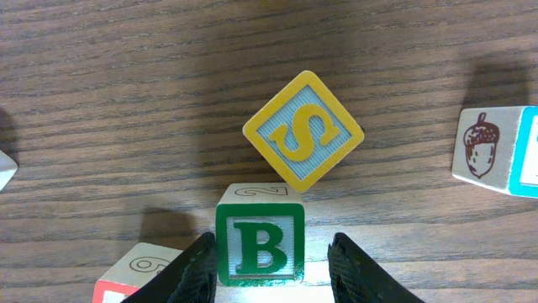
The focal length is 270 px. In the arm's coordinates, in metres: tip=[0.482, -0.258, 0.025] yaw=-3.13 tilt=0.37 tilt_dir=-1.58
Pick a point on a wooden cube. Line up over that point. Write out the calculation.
Wooden cube: pixel (261, 210)
Spot straight below the gripper: (268, 248)
Gap right in the image ≈ -0.002 m
Gap up in the image ≈ 0.015 m
Image right, in the arm's axes = (cos(yaw), sin(yaw)) = (cos(-3.13), sin(-3.13)) = (-1.000, -0.012)
Image up, in the arm's axes = (-sin(yaw), cos(yaw)) = (0.012, -1.000)
Move = gap right × image right + gap up × image up = -0.002 × (-1.000, -0.012) + 0.015 × (0.012, -1.000) = (0.002, -0.015) m
Target = tip + move = (0.482, -0.258) + (0.002, -0.015) = (0.484, -0.273) m
Distance to move = √(0.002² + (-0.015)²) = 0.015 m
Already lined up (within 0.02 m)? 0.015 < 0.02, so yes
